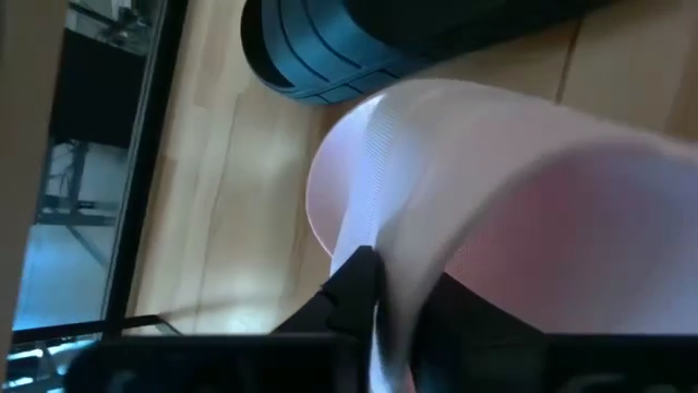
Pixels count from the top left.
What's the distance from my viewpoint to pixel (262, 205) in cm? Just the number. -> 27.7
What's the distance from my viewpoint to pixel (180, 104) in cm? Just the number. -> 39.0
What's the distance from my viewpoint to pixel (156, 324) in cm? Just the number. -> 36.0
